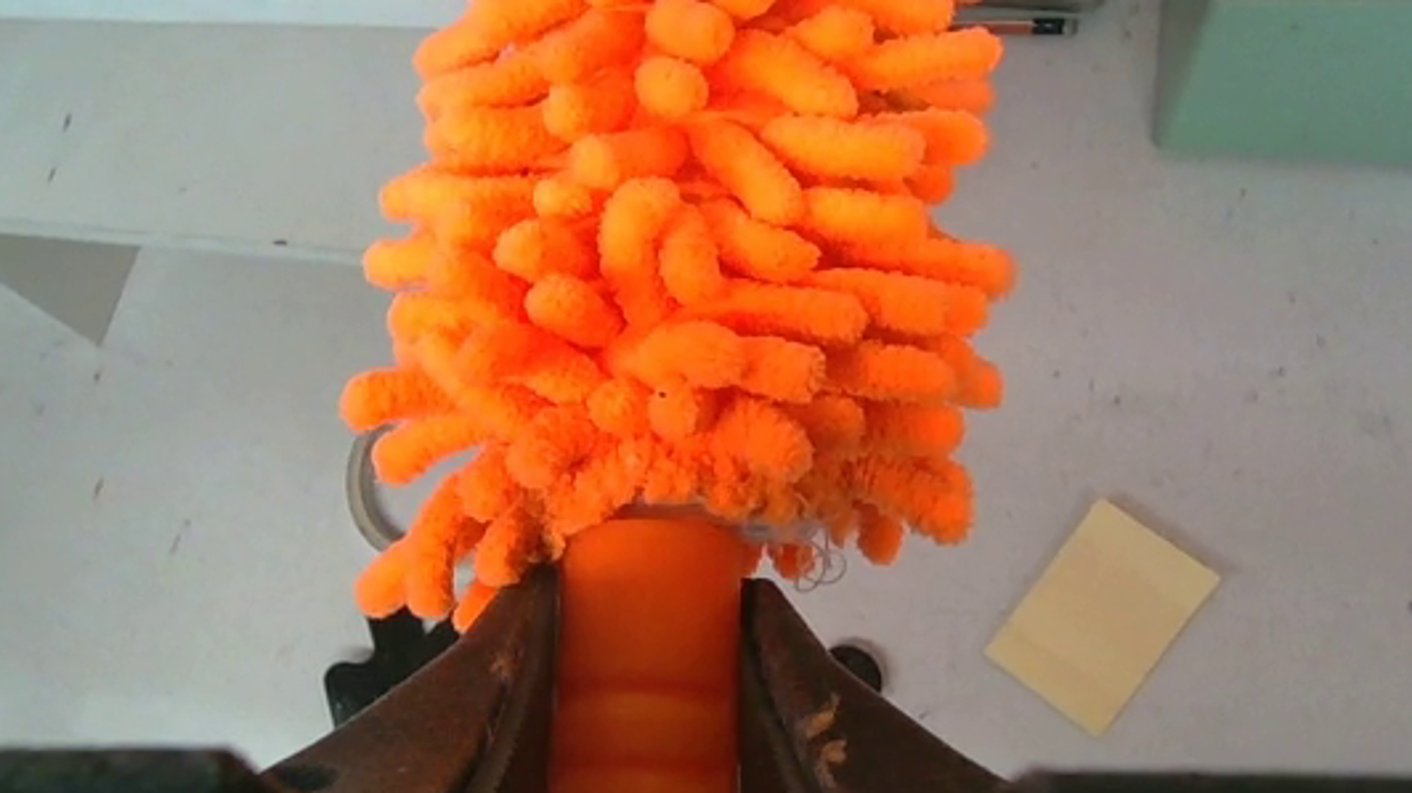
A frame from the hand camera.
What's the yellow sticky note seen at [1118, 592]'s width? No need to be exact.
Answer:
2 in
